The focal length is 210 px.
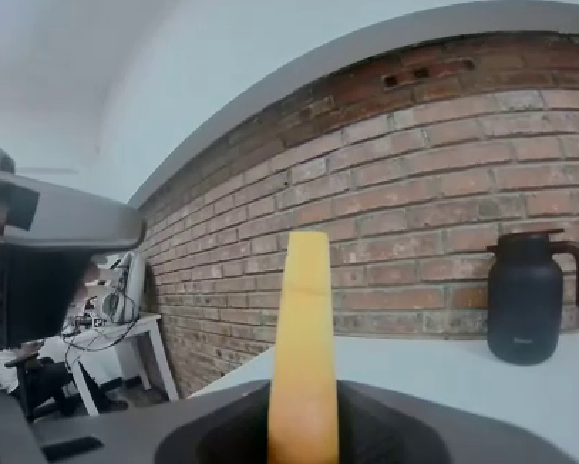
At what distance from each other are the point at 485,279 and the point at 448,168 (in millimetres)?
239

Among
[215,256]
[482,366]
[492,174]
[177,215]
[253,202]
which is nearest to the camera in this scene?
[482,366]

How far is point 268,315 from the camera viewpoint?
63.6 cm

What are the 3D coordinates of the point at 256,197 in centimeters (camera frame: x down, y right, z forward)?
(-10.8, -10.1, 67.8)

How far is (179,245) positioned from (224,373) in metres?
0.602

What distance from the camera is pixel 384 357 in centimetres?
34.7

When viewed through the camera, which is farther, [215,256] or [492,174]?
[215,256]

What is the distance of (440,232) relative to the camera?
380mm

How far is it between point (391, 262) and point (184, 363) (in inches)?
46.40

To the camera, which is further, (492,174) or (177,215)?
(177,215)

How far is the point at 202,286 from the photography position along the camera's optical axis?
0.846 metres

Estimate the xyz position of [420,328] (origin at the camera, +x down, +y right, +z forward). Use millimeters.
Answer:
(201, 284, 383)

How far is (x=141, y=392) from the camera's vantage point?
1.296m

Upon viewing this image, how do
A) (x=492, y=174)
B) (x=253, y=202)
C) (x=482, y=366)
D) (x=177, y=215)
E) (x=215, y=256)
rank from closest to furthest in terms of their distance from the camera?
(x=482, y=366) → (x=492, y=174) → (x=253, y=202) → (x=215, y=256) → (x=177, y=215)

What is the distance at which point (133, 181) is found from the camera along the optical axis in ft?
3.265

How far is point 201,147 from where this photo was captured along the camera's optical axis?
764 millimetres

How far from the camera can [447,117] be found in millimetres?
379

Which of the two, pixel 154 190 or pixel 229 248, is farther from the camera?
pixel 154 190

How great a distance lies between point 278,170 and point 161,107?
64.5cm

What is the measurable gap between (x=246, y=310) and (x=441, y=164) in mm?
690

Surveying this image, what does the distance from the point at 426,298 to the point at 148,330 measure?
4.511ft

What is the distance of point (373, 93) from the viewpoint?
476 mm

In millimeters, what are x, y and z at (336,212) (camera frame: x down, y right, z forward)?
(-49, 113, 521)
